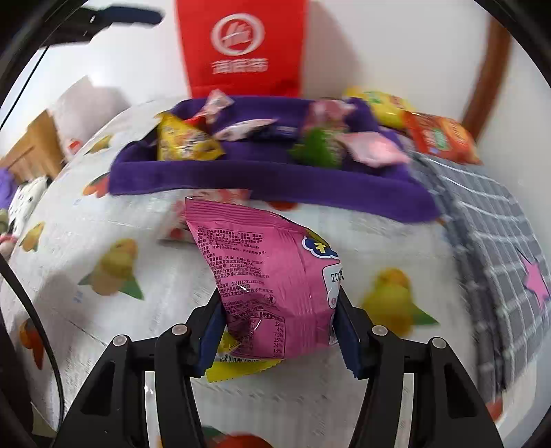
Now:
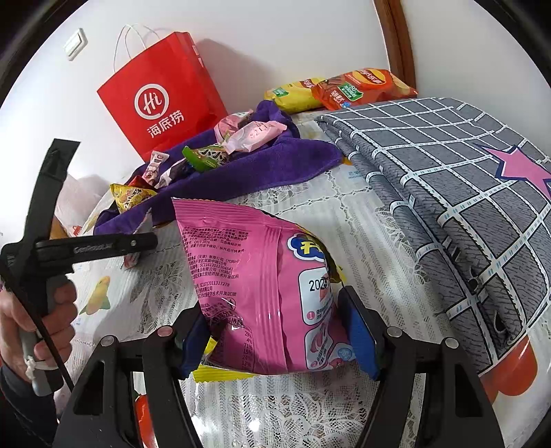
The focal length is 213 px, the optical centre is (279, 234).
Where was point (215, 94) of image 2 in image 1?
[302, 61]
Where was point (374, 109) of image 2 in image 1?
[461, 173]
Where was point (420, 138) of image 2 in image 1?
[491, 228]
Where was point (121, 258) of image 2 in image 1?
[156, 219]
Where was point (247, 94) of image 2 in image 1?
[329, 76]
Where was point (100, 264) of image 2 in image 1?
[115, 214]
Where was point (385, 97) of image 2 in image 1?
[461, 157]
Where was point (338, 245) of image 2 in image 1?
[436, 303]
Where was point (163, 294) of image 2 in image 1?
hidden
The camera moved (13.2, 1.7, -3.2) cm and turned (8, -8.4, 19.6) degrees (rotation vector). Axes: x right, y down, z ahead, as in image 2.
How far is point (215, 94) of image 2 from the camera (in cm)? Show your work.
Match in image 1: (302, 61)
Lens distortion: too large to triangulate
Depth by eye ≈ 40.4 cm
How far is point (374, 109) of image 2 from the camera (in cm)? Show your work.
Match in image 1: (461, 173)
Lens distortion: too large to triangulate
Depth by eye ≈ 23.7 cm
